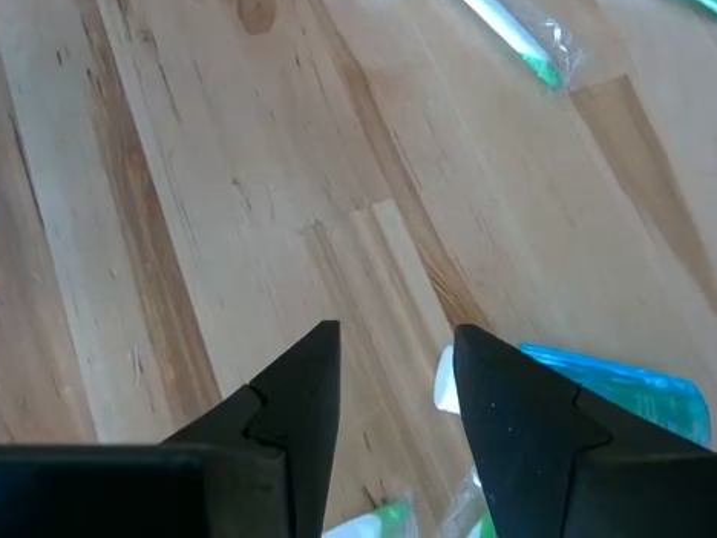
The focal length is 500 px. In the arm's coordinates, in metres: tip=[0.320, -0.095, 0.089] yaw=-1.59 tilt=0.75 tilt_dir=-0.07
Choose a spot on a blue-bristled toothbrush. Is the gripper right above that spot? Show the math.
Blue-bristled toothbrush: at (549, 75)
Where the gripper would land: (372, 402)
Error right in the picture: about 0.080 m
Error up in the picture: about 0.139 m
Picture right, in the arm's axes = (cos(yaw), sin(yaw)) = (cos(-1.59), sin(-1.59)) = (-0.019, -1.000)
Picture up, in the arm's axes = (-sin(yaw), cos(yaw)) = (1.000, -0.019)
Move = error right * picture right + error up * picture up = 0.080 * (-0.019, -1.000) + 0.139 * (1.000, -0.019) = (0.137, -0.083) m
Target = tip + move = (0.320, -0.095) + (0.137, -0.083) = (0.457, -0.178) m
Length of the move = sqrt(0.137^2 + (-0.083)^2) = 0.160 m
Lined up (within 0.02 m)? 0.160 >= 0.02, so no
